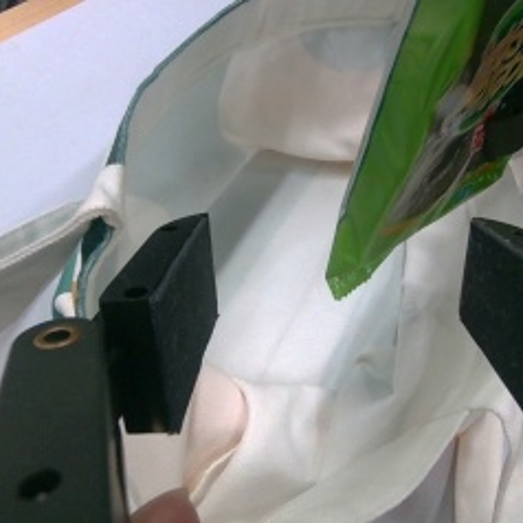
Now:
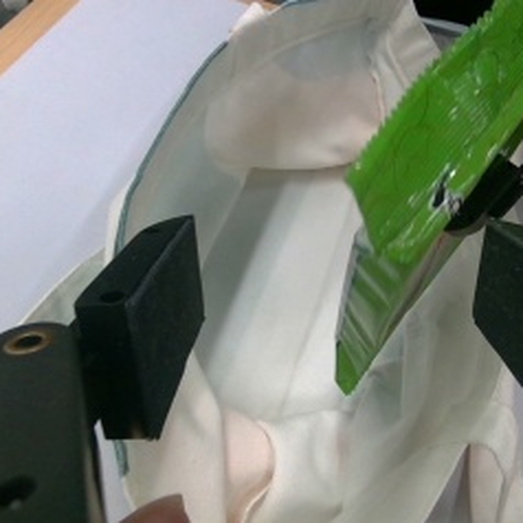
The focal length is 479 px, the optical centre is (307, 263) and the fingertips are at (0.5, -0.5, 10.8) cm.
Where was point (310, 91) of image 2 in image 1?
[330, 79]
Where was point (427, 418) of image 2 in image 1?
[416, 404]
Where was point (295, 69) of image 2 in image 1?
[318, 52]
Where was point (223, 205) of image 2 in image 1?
[223, 173]
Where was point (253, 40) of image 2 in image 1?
[285, 7]
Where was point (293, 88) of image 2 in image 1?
[313, 73]
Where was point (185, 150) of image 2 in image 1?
[192, 97]
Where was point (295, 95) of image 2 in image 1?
[315, 80]
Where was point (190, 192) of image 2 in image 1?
[190, 144]
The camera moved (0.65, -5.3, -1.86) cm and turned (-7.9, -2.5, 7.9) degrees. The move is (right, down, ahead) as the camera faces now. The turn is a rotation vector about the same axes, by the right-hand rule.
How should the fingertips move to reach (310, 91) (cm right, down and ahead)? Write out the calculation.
In image 1: (330, 79)
Lens distortion: small
Without the rotation = (330, 79) rotated by (7.9, 2.5, -7.9) degrees = (321, -5)
Disparity in y = -5 − 91 = -96 px
Pixels from centre = -5 − 263 = -268 px
Depth = (focal length × move down − pixels from centre × move ahead) / disparity = (479 × (-5.3) − (-268) × (-1.86)) / (-96) = (-2538.7 − 498.48) / (-96) = -3037.18 / (-96) = 31.6 cm
Right of the camera = (x − centre x) × depth / focal length = (310 − 307) × 31.6 / 479 = 0.2 cm
Down from the camera = (y − centre y) × depth / focal length = (91 − 263) × 31.6 / 479 = -11.3 cm
Offset = (right, down, depth) − fingertips = (0.2, -11.3, 31.6) − (0.5, -0.5, 10.8) = (-0.3, -10.8, 20.8) cm
Would the fingertips close on that exact spot? no
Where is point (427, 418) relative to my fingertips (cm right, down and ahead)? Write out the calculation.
In image 1: (416, 404)
Lens distortion: small
Without the rotation = (416, 404) rotated by (7.9, 2.5, -7.9) degrees = (448, 319)
Disparity in y = 319 − 418 = -99 px
Pixels from centre = 319 − 263 = 56 px
Depth = (focal length × move down − pixels from centre × move ahead) / disparity = (479 × (-5.3) − 56 × (-1.86)) / (-99) = (-2538.7 − (-104.16)) / (-99) = -2434.54 / (-99) = 24.6 cm
Right of the camera = (x − centre x) × depth / focal length = (427 − 307) × 24.6 / 479 = 6.2 cm
Down from the camera = (y − centre y) × depth / focal length = (418 − 263) × 24.6 / 479 = 8.0 cm
Offset = (right, down, depth) − fingertips = (6.2, 8.0, 24.6) − (0.5, -0.5, 10.8) = (5.7, 8.5, 13.8) cm
Would the fingertips close on that exact spot? no
